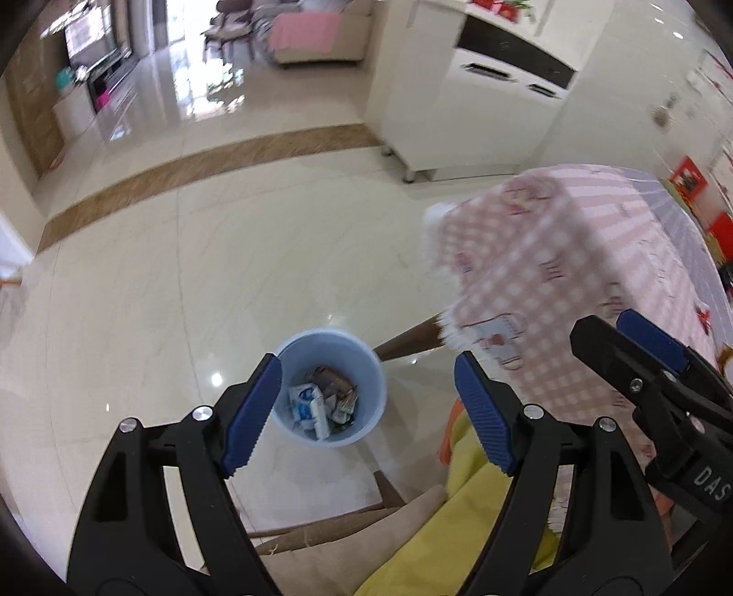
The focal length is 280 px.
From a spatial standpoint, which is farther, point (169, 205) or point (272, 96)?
point (272, 96)

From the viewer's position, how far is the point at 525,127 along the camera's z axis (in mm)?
1153

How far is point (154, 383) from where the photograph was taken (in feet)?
2.091

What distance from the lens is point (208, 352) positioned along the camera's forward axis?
730mm

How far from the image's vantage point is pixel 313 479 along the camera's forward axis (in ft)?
2.028

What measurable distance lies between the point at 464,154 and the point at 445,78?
488 mm

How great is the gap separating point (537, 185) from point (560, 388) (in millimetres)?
208

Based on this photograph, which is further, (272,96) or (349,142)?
(272,96)

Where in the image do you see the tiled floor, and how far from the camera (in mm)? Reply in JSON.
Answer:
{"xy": [183, 298], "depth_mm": 791}

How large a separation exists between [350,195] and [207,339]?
797mm

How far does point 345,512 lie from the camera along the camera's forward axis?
0.581 metres

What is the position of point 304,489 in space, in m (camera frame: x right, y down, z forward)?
(-0.173, 0.556, 0.598)

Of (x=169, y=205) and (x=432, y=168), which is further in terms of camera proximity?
(x=432, y=168)

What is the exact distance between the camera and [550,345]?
246mm

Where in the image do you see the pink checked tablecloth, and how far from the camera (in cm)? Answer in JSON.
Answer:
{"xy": [572, 284], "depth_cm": 20.6}

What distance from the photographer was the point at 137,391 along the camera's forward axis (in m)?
0.607

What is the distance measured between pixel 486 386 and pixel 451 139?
127.7cm

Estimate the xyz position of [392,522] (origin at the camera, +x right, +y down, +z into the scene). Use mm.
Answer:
(28, 277, 239)

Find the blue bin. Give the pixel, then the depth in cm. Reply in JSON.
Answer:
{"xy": [330, 385], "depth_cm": 71.3}

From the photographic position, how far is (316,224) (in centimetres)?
104.2
